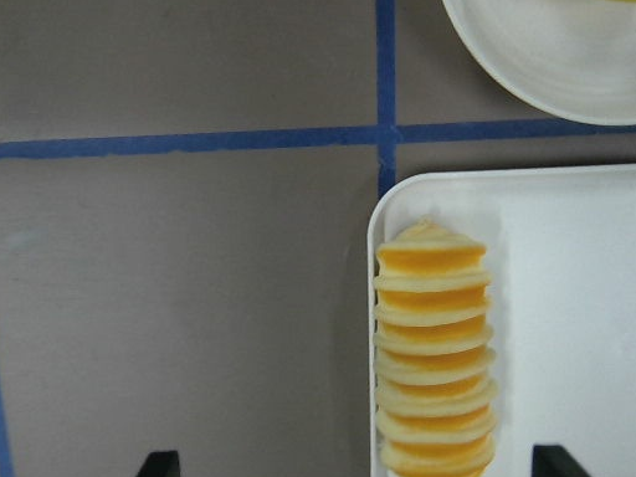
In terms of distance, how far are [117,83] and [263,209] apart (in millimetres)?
102

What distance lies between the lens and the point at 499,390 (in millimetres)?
349

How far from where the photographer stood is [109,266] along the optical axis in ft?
1.080

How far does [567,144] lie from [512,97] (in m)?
0.041

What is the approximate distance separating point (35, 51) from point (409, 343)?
0.815 feet

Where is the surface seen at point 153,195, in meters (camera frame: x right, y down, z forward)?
(-0.092, -0.024, 0.322)

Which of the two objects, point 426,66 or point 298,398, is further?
point 298,398

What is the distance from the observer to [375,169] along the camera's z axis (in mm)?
322

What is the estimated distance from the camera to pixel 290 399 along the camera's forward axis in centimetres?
34.9

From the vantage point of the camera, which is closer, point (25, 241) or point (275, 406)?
point (25, 241)

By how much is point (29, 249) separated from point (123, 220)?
5.7 cm

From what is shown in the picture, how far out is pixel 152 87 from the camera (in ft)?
1.017

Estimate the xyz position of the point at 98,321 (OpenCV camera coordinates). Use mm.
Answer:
(-129, 48, 336)

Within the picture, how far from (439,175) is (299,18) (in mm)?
111

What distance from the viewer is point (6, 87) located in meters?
0.308

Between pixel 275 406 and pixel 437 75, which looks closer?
pixel 437 75

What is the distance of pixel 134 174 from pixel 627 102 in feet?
0.869

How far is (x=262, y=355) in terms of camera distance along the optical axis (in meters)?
0.343

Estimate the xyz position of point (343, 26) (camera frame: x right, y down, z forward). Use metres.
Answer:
(0.013, -0.111, 0.307)

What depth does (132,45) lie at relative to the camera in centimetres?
30.5

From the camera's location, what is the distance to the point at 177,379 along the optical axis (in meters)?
0.344
